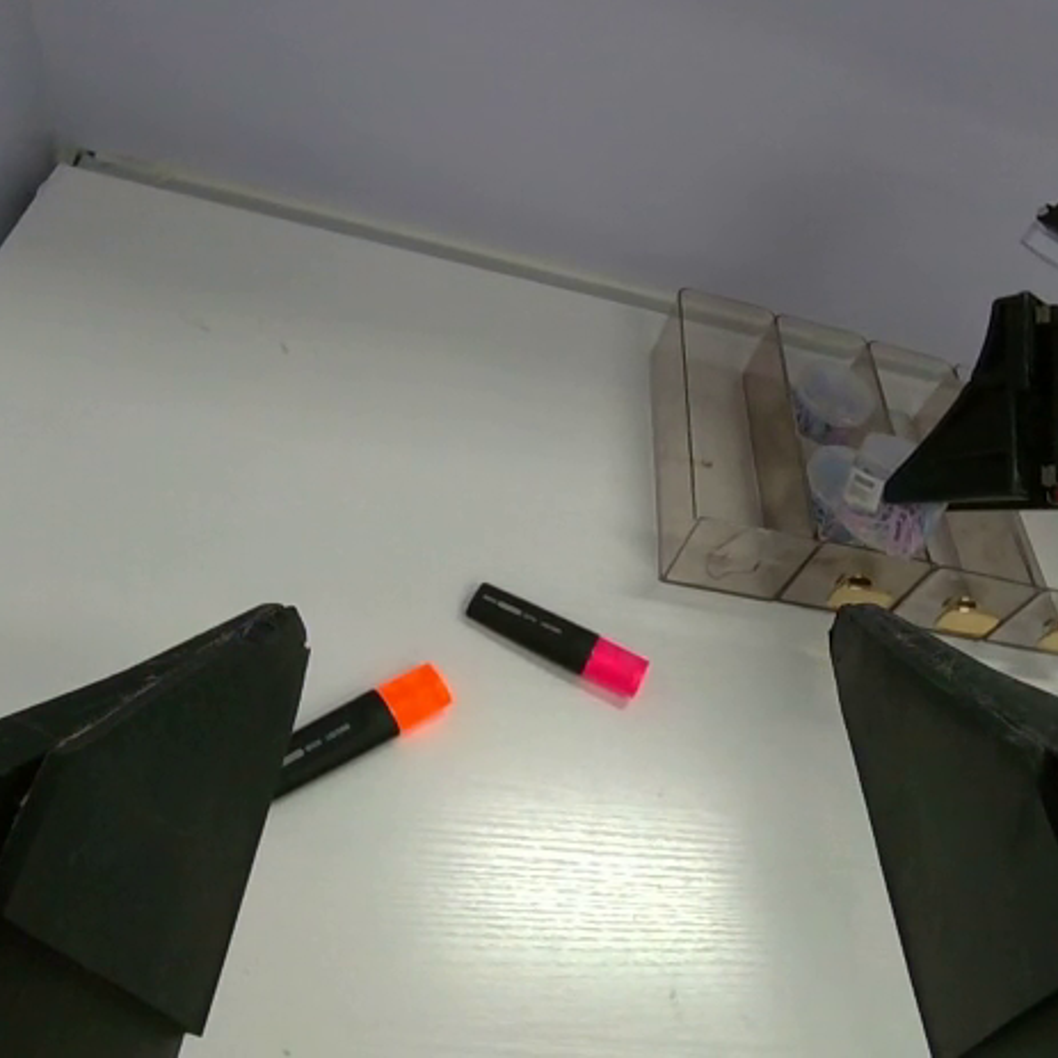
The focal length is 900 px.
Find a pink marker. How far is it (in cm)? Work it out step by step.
Pixel: (519, 622)
Edge pixels: (473, 597), (640, 680)
Size in pixels = √((640 - 473)² + (680 - 597)²) = 186 px
Physical size ≈ 10.3 cm
Depth = focal length × physical size / size in pixels = 900 × 10.3 / 186 = 49.8 cm
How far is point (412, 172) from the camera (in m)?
0.667
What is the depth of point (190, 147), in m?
0.650
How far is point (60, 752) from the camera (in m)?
0.085
